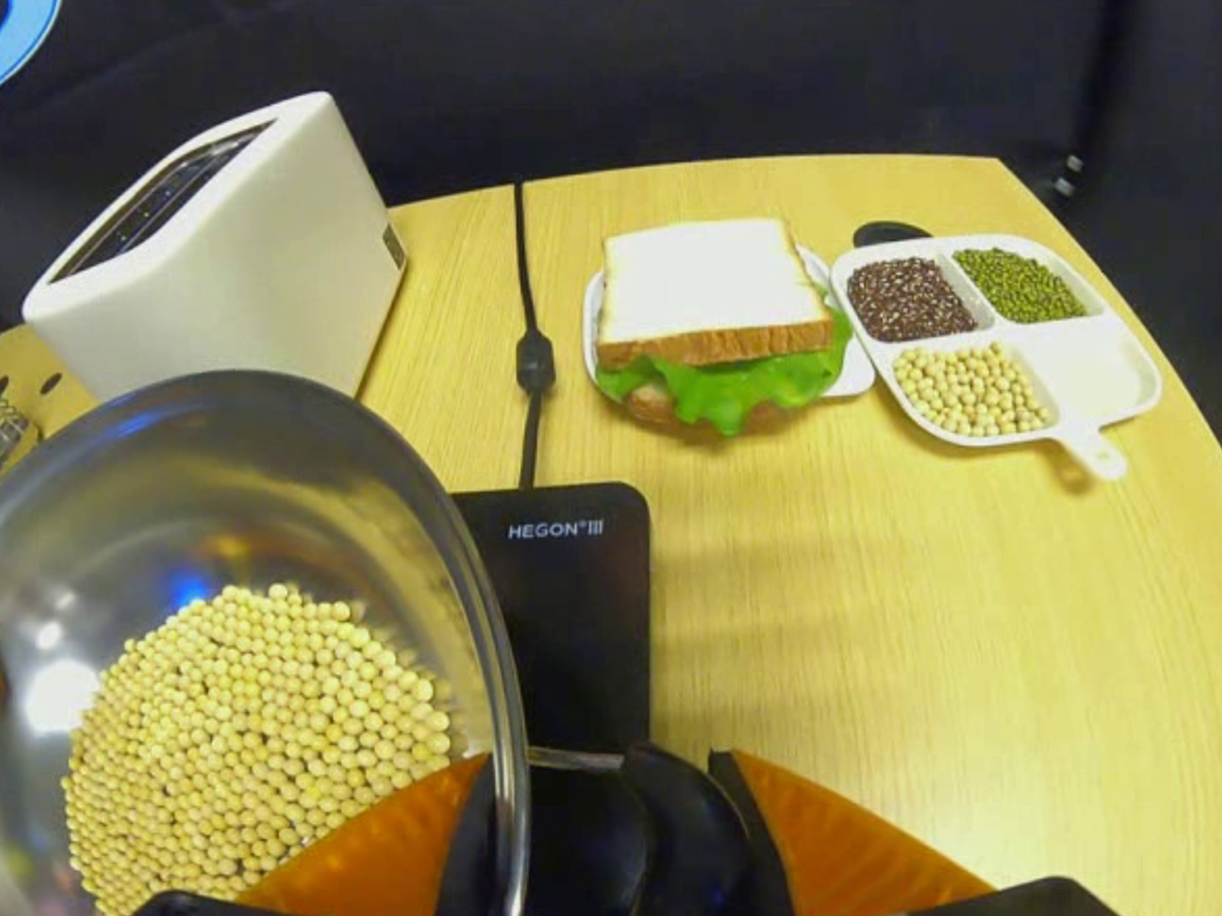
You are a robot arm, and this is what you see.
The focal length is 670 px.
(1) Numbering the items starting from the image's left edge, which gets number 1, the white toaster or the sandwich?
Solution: the white toaster
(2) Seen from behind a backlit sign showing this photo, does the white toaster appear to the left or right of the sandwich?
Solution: right
